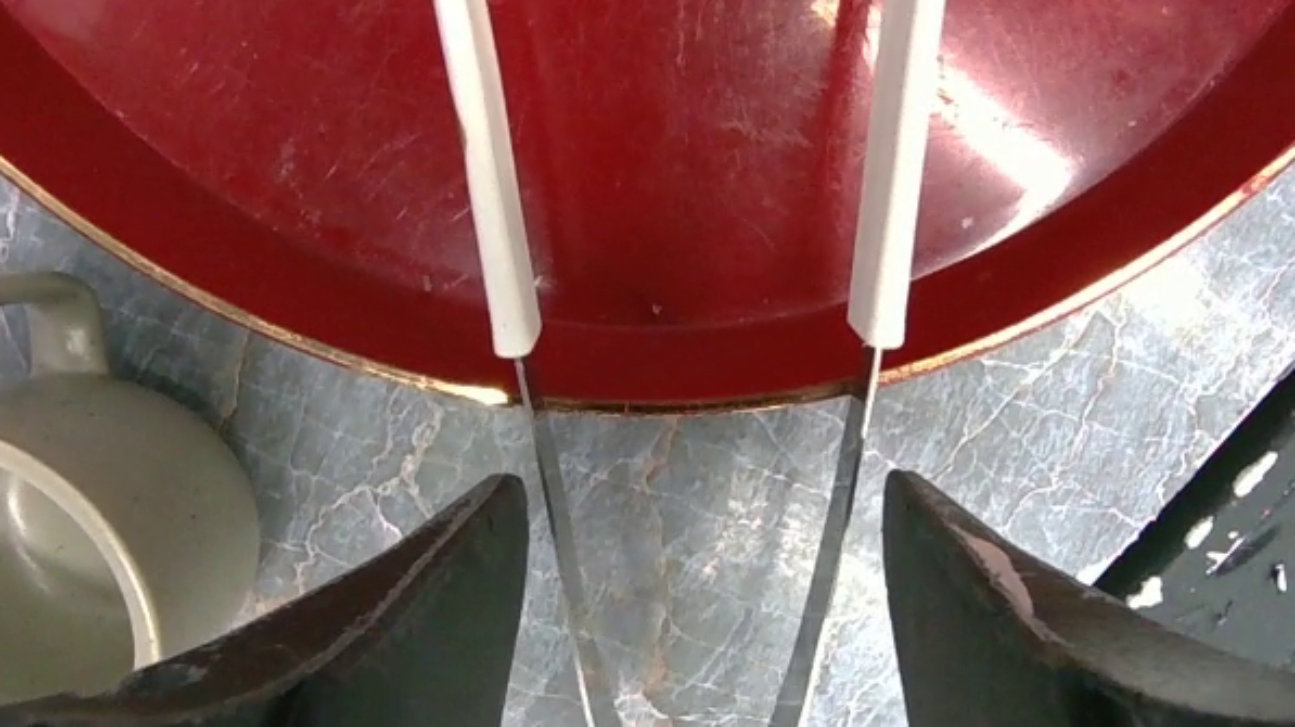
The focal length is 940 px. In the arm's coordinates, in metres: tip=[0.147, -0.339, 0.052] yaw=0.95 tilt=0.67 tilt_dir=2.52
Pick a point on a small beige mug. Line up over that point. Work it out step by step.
Small beige mug: pixel (18, 526)
Going straight down, the gripper lands at: (703, 427)
Offset right in the image ≈ -0.135 m
Offset up in the image ≈ -0.017 m
Image right, in the arm's axes = (cos(yaw), sin(yaw)) = (cos(0.95), sin(0.95)) = (0.582, 0.813)
Image up, in the arm's axes = (-sin(yaw), cos(yaw)) = (-0.813, 0.582)
Move = offset right * image right + offset up * image up = -0.135 * (0.582, 0.813) + (-0.017) * (-0.813, 0.582) = (-0.065, -0.120) m
Target = tip + move = (0.147, -0.339) + (-0.065, -0.120) = (0.082, -0.459) m
Length of the move = sqrt((-0.065)^2 + (-0.120)^2) = 0.136 m
Lined up before moving (within 0.02 m)? 0.136 >= 0.02, so no
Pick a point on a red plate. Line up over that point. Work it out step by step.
Red plate: pixel (146, 16)
Going straight down, the gripper lands at: (703, 427)
Offset right in the image ≈ -0.099 m
Offset up in the image ≈ 0.078 m
Image right, in the arm's axes = (cos(yaw), sin(yaw)) = (cos(0.95), sin(0.95)) = (0.582, 0.813)
Image up, in the arm's axes = (-sin(yaw), cos(yaw)) = (-0.813, 0.582)
Move = offset right * image right + offset up * image up = -0.099 * (0.582, 0.813) + 0.078 * (-0.813, 0.582) = (-0.121, -0.035) m
Target = tip + move = (0.147, -0.339) + (-0.121, -0.035) = (0.026, -0.374) m
Length of the move = sqrt((-0.121)^2 + (-0.035)^2) = 0.126 m
Lined up before moving (within 0.02 m)? 0.126 >= 0.02, so no
